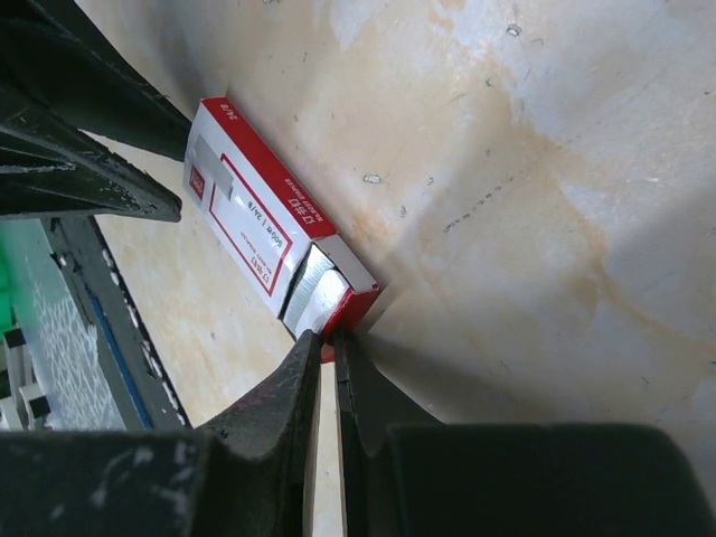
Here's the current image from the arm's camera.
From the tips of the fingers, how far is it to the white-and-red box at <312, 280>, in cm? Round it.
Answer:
2 centimeters
